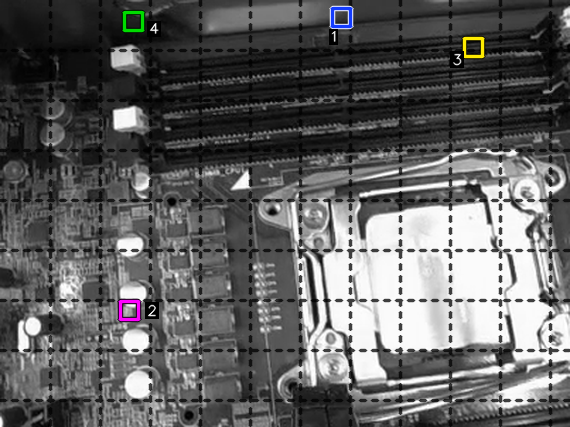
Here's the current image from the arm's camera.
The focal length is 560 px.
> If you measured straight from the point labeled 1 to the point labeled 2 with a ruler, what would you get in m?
0.121
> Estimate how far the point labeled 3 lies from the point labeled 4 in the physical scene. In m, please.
0.115
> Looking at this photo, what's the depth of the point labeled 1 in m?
0.193
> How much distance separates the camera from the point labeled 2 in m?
0.175
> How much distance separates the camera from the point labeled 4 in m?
0.180
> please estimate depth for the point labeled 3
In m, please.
0.191
